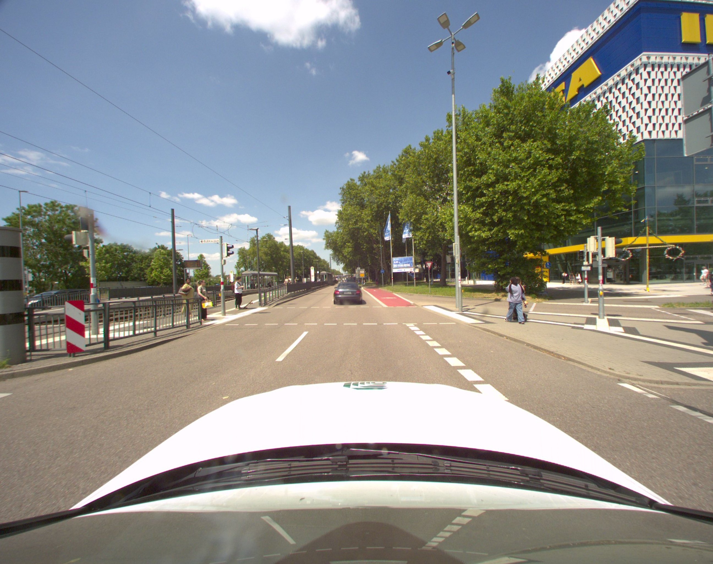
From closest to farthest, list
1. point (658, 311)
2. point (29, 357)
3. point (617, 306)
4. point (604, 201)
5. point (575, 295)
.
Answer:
point (29, 357) < point (658, 311) < point (617, 306) < point (604, 201) < point (575, 295)

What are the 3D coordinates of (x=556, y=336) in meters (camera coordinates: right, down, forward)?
(4.87, 1.39, 6.68)

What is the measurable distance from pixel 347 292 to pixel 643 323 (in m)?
12.5

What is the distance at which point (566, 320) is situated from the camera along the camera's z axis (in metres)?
9.76

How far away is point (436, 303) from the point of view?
16.1 m

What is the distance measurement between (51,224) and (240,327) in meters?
58.4

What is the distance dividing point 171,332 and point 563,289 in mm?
34944

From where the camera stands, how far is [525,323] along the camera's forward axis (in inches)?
351

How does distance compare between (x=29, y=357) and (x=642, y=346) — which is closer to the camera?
(x=29, y=357)

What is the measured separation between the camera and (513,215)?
18.9 metres

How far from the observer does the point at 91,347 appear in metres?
5.42

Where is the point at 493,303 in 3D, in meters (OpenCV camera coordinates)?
(8.22, 1.42, 16.60)

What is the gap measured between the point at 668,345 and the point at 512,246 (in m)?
17.1

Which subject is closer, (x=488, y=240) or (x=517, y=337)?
(x=517, y=337)

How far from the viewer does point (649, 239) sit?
2820cm

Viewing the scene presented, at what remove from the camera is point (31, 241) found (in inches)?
1607

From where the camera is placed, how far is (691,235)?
2829 centimetres

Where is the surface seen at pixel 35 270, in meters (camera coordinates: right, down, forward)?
(-52.20, -1.58, 42.72)

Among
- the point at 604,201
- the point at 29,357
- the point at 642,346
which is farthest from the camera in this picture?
the point at 604,201

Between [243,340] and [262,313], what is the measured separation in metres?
6.09

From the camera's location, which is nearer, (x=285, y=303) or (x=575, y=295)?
(x=285, y=303)

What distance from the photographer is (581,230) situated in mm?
19838

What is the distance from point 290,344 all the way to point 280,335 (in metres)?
1.17
